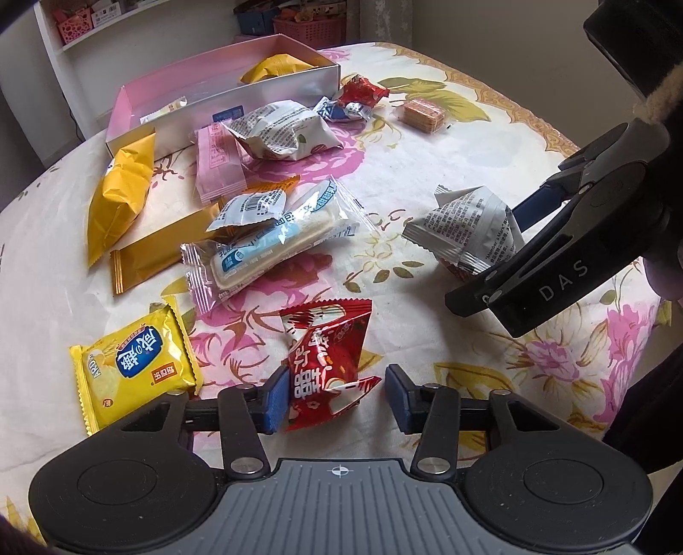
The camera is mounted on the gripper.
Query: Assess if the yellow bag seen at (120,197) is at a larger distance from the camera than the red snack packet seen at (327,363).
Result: yes
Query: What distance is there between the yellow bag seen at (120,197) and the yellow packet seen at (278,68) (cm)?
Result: 20 centimeters
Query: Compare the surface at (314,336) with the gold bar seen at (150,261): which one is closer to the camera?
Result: the surface at (314,336)
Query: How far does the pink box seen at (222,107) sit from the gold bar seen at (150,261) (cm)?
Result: 17 centimeters
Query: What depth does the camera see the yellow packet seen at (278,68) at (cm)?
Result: 26 centimeters
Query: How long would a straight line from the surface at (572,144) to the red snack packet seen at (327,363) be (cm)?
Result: 43 centimeters
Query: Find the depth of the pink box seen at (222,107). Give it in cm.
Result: 25 centimeters
